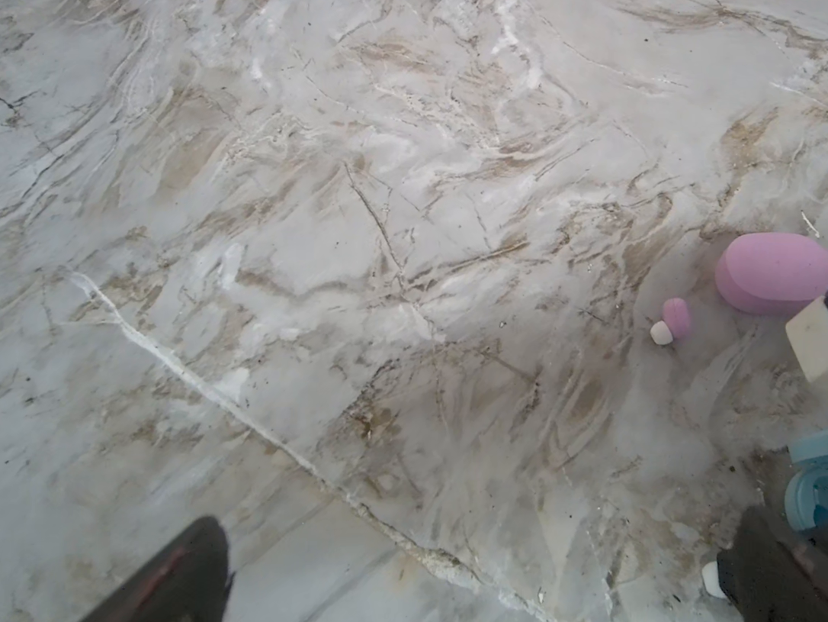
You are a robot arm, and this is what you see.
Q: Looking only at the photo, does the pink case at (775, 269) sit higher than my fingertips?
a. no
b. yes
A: b. yes
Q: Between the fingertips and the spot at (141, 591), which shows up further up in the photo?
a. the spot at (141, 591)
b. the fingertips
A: b. the fingertips
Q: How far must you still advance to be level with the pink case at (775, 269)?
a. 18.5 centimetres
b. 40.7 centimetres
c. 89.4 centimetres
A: a. 18.5 centimetres
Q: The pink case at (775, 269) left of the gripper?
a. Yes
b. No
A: b. No
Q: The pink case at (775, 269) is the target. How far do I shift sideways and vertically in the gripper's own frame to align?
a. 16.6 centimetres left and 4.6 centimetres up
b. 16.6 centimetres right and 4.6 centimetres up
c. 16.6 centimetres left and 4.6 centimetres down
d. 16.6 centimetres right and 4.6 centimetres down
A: d. 16.6 centimetres right and 4.6 centimetres down
